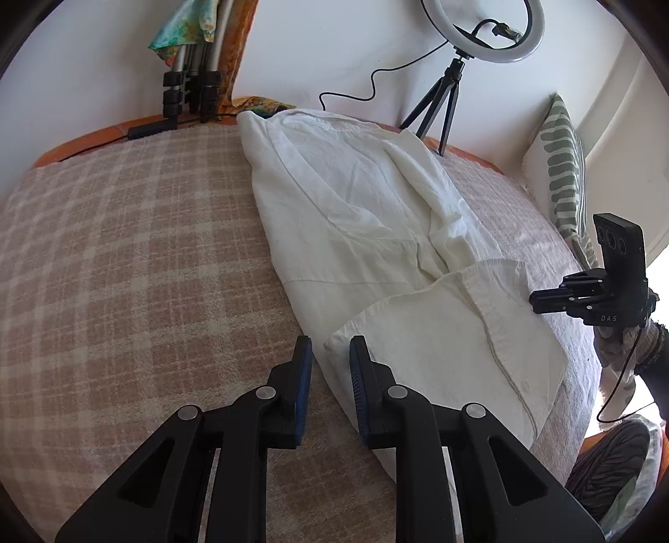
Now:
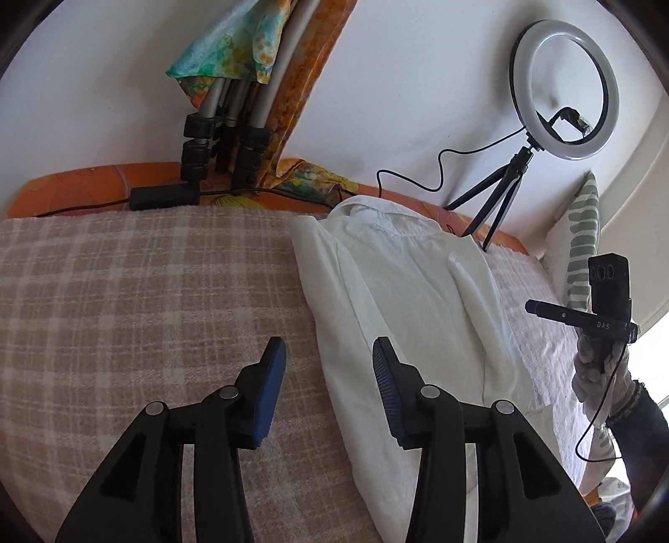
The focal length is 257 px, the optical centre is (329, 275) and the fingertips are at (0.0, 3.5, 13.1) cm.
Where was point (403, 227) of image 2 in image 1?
[341, 126]
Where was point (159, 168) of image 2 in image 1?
[148, 119]
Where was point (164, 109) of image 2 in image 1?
[148, 77]
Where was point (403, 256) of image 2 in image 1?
[337, 140]
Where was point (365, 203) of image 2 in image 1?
[304, 111]
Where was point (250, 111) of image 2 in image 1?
[206, 62]
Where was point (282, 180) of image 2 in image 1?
[238, 109]
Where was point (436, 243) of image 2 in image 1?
[373, 135]
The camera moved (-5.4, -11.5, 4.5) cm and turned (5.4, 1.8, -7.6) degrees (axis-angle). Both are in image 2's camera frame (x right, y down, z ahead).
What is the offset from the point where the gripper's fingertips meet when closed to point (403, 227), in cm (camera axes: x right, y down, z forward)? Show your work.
Same point in image 1: (341, 126)
Lens distortion: too large to triangulate
Estimated depth ≈ 27.8 cm
Right of the camera ≈ 8.3 cm
Down from the camera ≈ -5.5 cm
From the fingertips = (right, down, depth) - fingertips = (8.3, -5.5, 27.8) - (0.0, 3.5, 13.1) = (8.3, -9.0, 14.7) cm
Would closing now pinch that exact spot? no
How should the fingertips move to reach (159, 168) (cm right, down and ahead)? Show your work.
Same point in image 1: (148, 119)
Lens distortion: too large to triangulate
Estimated depth ≈ 20.7 cm
Right of the camera ≈ -17.8 cm
Down from the camera ≈ -11.2 cm
From the fingertips = (right, down, depth) - fingertips = (-17.8, -11.2, 20.7) - (0.0, 3.5, 13.1) = (-17.8, -14.7, 7.6) cm
Would closing now pinch that exact spot? no
